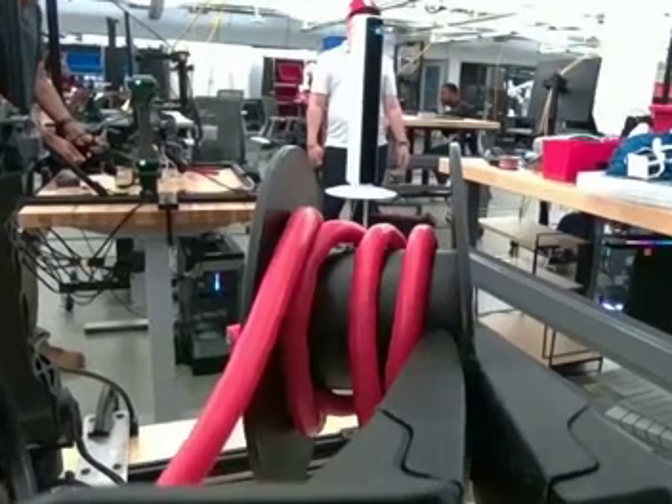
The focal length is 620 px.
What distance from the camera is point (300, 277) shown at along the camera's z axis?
0.362 feet

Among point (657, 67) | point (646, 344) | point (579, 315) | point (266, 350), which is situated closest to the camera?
point (266, 350)

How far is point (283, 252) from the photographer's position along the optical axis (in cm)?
11.0

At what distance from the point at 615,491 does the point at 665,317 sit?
346.0 cm

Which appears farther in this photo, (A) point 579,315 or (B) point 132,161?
(B) point 132,161

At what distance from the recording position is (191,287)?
2740 millimetres

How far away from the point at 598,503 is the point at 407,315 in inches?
2.19

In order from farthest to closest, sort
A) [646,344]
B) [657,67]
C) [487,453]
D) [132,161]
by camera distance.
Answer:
[657,67]
[132,161]
[646,344]
[487,453]

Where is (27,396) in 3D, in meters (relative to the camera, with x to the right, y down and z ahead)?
(-0.253, 0.120, 0.532)

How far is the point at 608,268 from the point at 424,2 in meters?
3.662

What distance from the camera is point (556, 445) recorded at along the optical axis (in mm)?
63

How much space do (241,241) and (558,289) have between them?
1.718 m

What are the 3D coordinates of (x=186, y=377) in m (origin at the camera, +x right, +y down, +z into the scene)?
(-0.633, 0.537, 2.704)

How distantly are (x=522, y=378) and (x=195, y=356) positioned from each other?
2.777 metres

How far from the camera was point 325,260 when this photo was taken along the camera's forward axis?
0.117 meters

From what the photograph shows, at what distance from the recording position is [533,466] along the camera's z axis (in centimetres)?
6.2

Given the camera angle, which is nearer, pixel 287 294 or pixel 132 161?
pixel 287 294

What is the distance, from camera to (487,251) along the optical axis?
2.172 m

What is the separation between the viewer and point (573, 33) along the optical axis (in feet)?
18.303

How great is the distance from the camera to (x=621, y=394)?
1549 millimetres

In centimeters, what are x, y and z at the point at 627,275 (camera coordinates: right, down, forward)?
(157.4, 12.9, 317.9)

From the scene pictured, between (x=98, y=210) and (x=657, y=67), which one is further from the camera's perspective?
(x=657, y=67)
